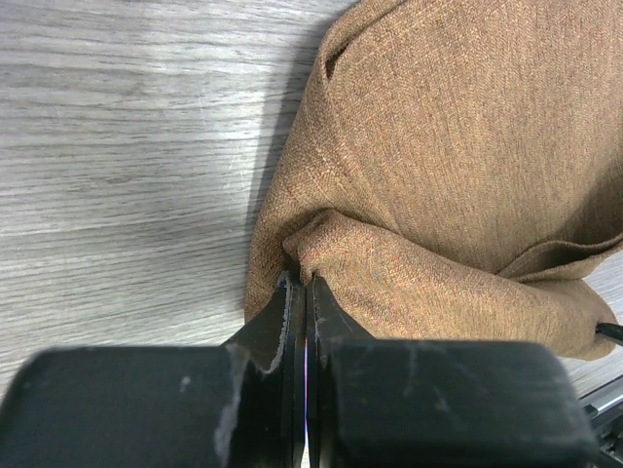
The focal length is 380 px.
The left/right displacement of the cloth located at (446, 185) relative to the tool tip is 6.8 cm right.
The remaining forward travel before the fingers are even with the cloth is 5.3 cm.
